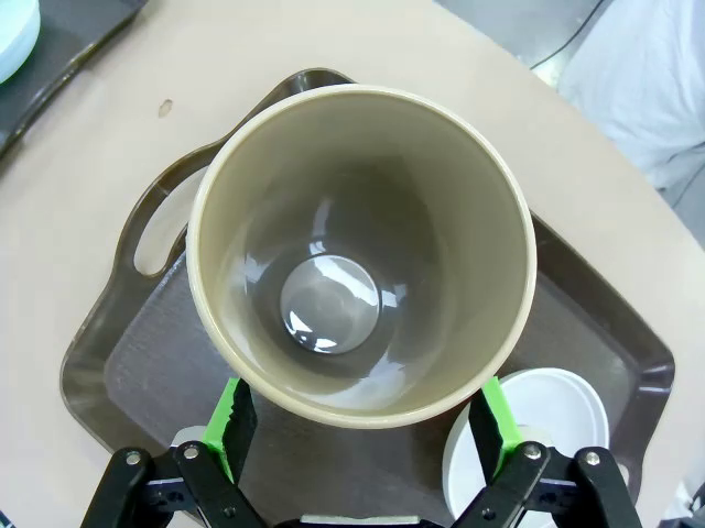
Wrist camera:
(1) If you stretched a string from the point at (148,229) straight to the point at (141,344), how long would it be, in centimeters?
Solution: It's about 7.8 centimeters.
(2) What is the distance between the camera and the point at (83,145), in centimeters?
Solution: 25.0 centimeters or so.
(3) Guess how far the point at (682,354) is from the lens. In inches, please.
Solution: 11.2 inches.
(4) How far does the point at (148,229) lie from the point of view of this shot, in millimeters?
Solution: Depth: 246 millimeters.
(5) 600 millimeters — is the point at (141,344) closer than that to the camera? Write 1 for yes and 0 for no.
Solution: 1
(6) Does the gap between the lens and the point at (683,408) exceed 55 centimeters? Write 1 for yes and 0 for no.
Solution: 0
